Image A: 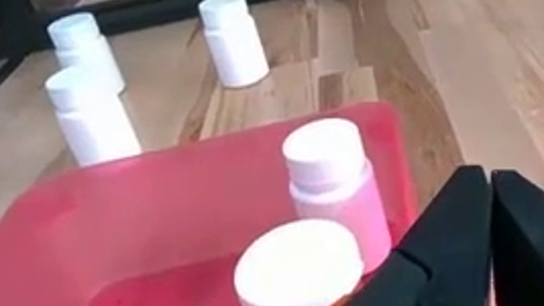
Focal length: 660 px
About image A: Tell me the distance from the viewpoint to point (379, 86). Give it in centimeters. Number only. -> 50.1
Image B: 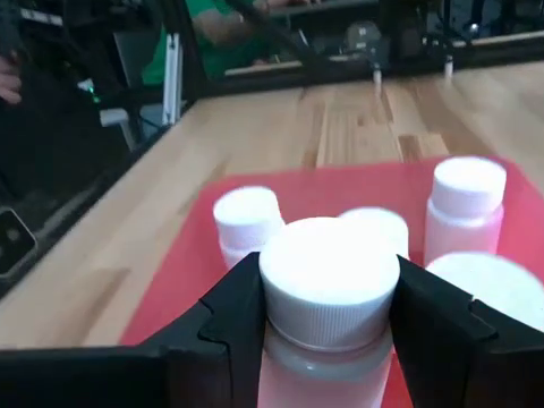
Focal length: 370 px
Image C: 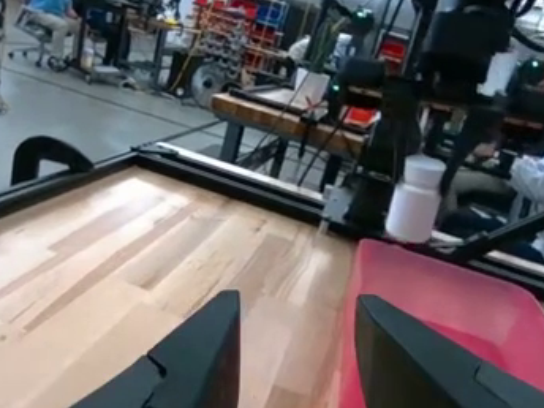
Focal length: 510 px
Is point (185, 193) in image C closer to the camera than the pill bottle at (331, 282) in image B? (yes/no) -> no
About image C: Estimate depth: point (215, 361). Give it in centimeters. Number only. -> 7.3
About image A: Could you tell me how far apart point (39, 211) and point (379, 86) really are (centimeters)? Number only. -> 24.9
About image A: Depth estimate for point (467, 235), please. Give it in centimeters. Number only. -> 7.5
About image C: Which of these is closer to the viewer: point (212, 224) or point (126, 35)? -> point (212, 224)
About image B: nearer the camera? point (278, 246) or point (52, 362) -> point (52, 362)
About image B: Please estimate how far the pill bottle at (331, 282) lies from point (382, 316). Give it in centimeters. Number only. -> 1.5
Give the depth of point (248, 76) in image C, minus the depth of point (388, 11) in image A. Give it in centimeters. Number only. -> 336.5
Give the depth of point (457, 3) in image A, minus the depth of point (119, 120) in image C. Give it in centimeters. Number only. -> -381.3
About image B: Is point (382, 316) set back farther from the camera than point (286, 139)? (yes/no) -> no
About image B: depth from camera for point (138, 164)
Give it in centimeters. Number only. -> 52.2
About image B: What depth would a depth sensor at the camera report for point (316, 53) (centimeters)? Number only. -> 64.8
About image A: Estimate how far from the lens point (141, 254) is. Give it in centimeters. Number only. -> 38.2
